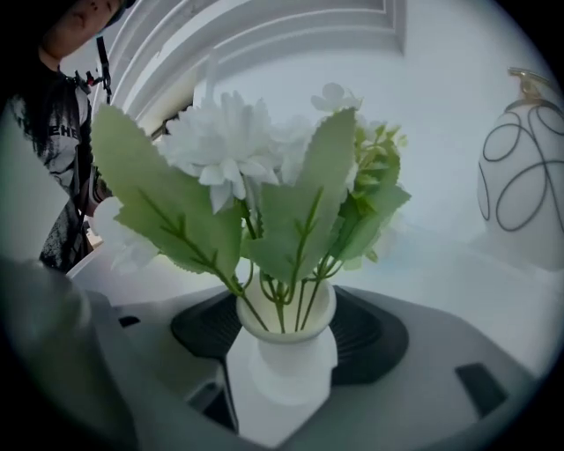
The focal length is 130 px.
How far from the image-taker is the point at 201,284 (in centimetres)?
38.0

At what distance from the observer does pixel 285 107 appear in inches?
17.02

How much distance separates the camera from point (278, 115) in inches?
17.84

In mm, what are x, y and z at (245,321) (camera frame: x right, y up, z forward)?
(-23, -58, 67)

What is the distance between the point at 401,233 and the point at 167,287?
33.84 inches

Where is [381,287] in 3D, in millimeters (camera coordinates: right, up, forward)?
(246, -163, 278)

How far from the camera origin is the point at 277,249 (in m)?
0.059

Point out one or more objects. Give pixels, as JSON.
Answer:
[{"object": "small white vase", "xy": [286, 353]}]

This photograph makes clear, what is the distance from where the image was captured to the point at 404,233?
33.8 centimetres

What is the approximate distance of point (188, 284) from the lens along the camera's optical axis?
15.28 inches

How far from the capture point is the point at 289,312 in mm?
82

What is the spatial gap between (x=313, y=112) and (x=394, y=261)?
1.870 feet

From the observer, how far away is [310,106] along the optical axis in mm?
403

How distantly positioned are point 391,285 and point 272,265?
1.256 feet
